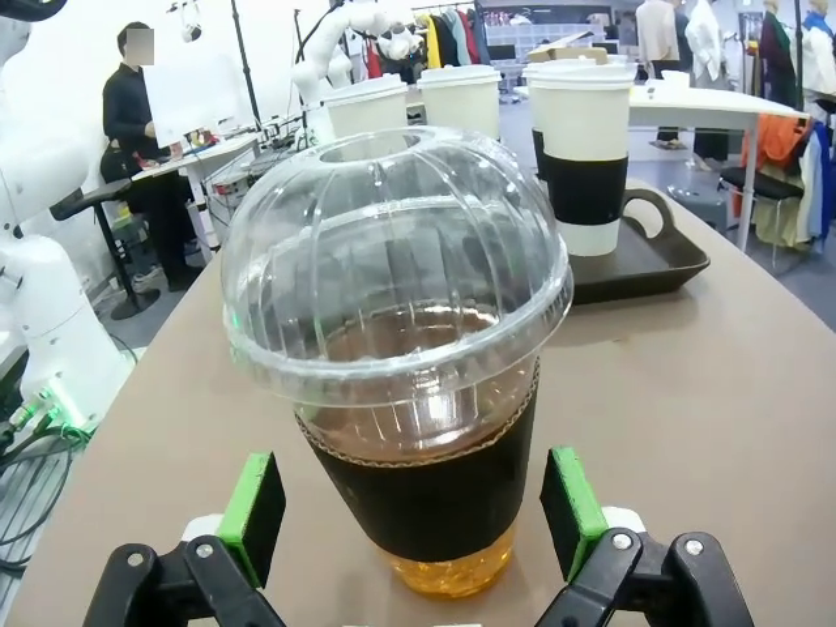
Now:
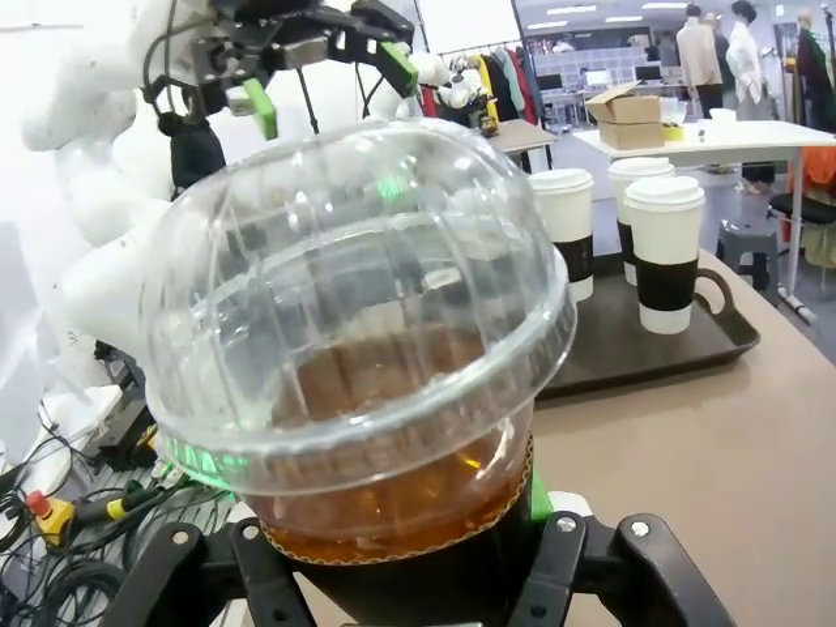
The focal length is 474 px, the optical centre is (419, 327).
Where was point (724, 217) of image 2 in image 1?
[671, 185]
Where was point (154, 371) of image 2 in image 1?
on the gripper
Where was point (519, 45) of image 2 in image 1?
[471, 7]
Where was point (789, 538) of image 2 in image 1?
[760, 530]
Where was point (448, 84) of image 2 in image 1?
[387, 34]
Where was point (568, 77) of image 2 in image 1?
[523, 49]
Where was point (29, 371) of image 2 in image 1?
out of view
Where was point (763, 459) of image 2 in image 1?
[716, 412]
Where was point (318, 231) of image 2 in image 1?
moved
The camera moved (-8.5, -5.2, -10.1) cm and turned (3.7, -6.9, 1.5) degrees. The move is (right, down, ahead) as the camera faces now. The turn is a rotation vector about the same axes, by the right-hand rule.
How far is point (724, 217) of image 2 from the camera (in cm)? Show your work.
Match in image 1: (671, 185)
Lens distortion: too large to triangulate
Estimated depth ≈ 292.0 cm
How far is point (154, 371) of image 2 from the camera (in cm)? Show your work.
Match in image 1: it moves with the camera, so can't triangulate
Estimated depth ≈ 7.5 cm
